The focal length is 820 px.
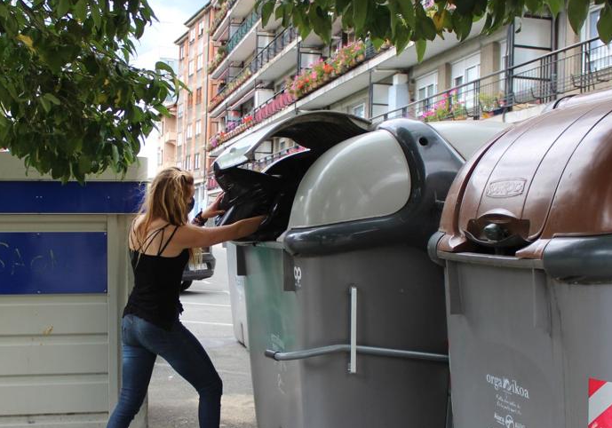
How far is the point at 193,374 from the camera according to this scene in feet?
14.5

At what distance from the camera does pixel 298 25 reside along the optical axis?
289 cm

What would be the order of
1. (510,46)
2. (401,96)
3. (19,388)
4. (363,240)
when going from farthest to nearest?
(401,96), (510,46), (19,388), (363,240)

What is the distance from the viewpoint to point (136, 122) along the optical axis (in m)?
4.22

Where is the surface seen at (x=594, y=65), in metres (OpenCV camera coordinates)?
(5.61, -2.89, 16.87)

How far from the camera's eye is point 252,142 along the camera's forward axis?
4300mm

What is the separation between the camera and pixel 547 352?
2.70 m

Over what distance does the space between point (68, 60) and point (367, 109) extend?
25889 mm

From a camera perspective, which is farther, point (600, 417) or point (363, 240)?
point (363, 240)

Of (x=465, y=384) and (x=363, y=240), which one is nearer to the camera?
(x=465, y=384)

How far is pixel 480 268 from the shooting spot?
3.08m

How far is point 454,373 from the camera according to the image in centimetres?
335

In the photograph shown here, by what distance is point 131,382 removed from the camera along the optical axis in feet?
14.3

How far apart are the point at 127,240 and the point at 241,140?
3.29ft

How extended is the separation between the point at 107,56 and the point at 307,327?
1.68m

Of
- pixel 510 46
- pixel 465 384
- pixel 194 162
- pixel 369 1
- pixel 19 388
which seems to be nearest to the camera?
pixel 369 1

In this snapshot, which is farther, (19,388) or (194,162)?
(194,162)

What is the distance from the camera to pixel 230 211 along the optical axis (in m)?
4.87

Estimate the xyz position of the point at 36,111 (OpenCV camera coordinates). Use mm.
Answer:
(-1312, -502, 3938)

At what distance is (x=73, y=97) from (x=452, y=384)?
90.0 inches

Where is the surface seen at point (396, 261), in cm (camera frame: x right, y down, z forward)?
(43, 23, 397)

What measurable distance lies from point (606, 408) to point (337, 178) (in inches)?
70.4

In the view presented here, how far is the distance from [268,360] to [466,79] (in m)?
19.5
